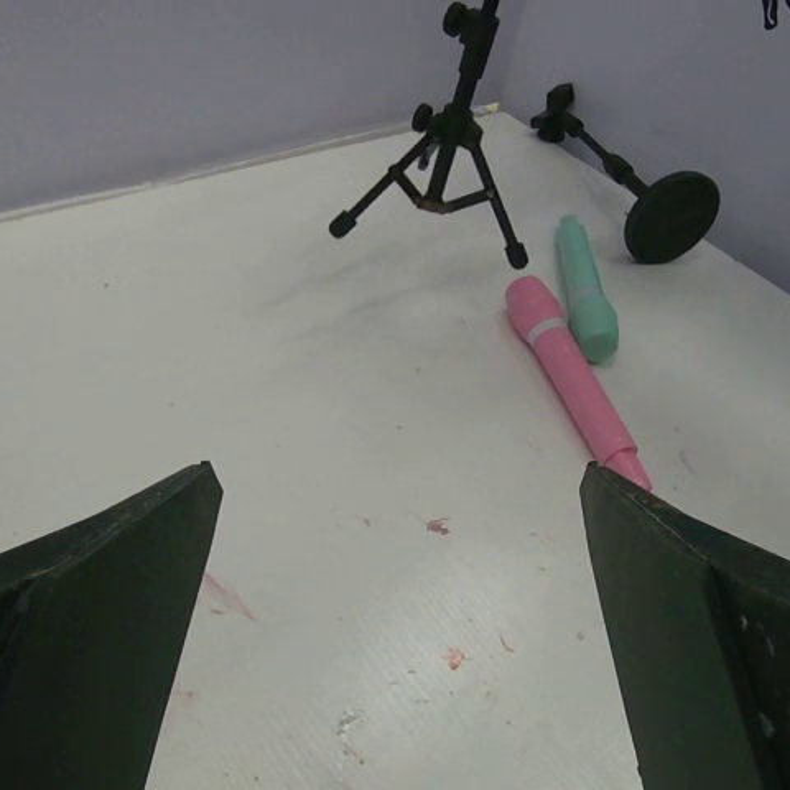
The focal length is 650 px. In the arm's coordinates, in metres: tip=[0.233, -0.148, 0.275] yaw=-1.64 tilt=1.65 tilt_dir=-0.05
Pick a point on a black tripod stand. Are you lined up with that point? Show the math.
Black tripod stand: at (451, 127)
Going straight down, the gripper lands at: (327, 785)
Error right in the image: about 0.039 m
Error up in the image: about 0.396 m
Image right, in the arm's axes = (cos(yaw), sin(yaw)) = (cos(-1.64), sin(-1.64)) = (-0.069, -0.998)
Image up, in the arm's axes = (-sin(yaw), cos(yaw)) = (0.998, -0.069)
Move = error right * image right + error up * image up = 0.039 * (-0.069, -0.998) + 0.396 * (0.998, -0.069) = (0.393, -0.066) m
Target = tip + move = (0.233, -0.148) + (0.393, -0.066) = (0.626, -0.214) m
Distance to move = sqrt(0.393^2 + (-0.066)^2) = 0.399 m
Lined up (within 0.02 m)? 0.399 >= 0.02, so no
